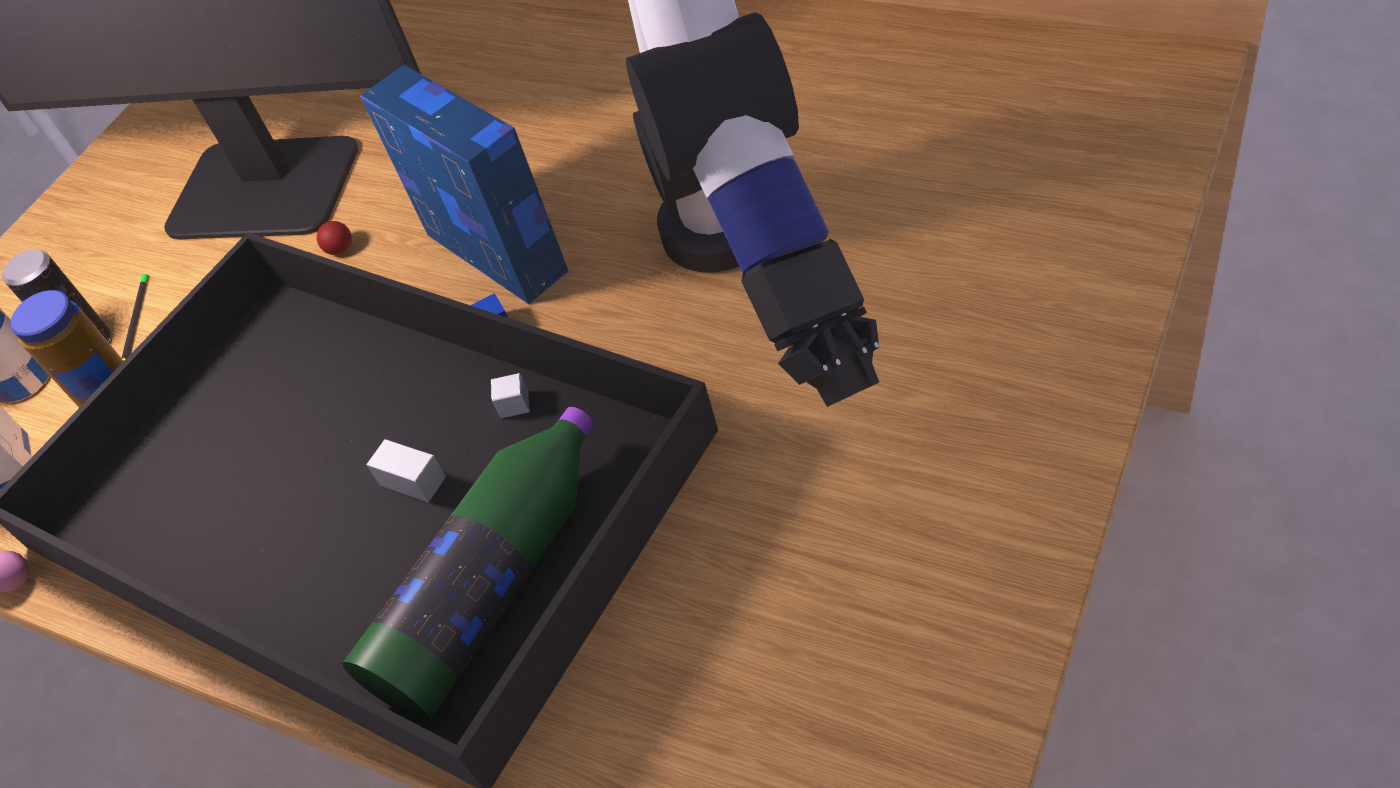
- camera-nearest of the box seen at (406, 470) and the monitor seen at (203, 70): the box
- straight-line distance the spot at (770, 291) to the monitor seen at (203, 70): 0.9 meters
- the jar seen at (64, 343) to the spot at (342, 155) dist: 0.4 meters
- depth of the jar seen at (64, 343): 1.3 meters
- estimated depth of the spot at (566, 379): 1.3 meters
